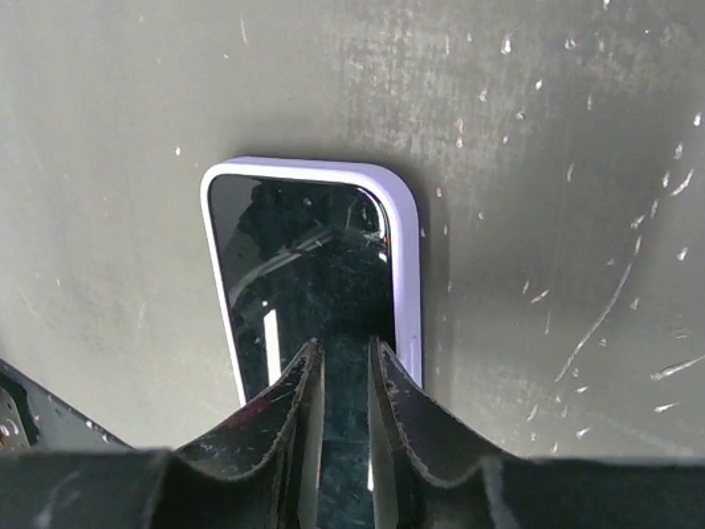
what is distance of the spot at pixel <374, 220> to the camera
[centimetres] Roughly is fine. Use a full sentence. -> Measured from the camera, the spot at pixel <374, 220> is 14 centimetres away.
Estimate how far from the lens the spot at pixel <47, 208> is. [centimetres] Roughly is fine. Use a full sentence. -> The spot at pixel <47, 208> lies at roughly 26 centimetres from the camera.
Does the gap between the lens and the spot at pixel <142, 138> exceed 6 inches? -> yes
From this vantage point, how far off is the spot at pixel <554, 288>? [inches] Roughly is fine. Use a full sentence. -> The distance between the lens and the spot at pixel <554, 288> is 5 inches.
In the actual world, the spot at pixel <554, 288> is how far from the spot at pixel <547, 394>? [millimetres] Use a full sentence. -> Going straight from the spot at pixel <554, 288> to the spot at pixel <547, 394> covers 32 millimetres.
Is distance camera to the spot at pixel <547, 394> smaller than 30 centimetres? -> yes
